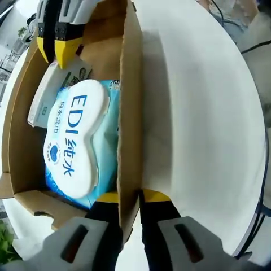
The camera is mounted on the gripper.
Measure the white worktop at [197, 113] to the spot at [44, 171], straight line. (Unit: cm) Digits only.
22.1
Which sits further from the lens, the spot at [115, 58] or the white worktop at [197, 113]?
spot at [115, 58]
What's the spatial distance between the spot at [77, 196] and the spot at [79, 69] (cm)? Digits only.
16.0
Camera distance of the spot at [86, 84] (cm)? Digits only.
9.7
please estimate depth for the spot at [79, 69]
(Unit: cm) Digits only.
13.8
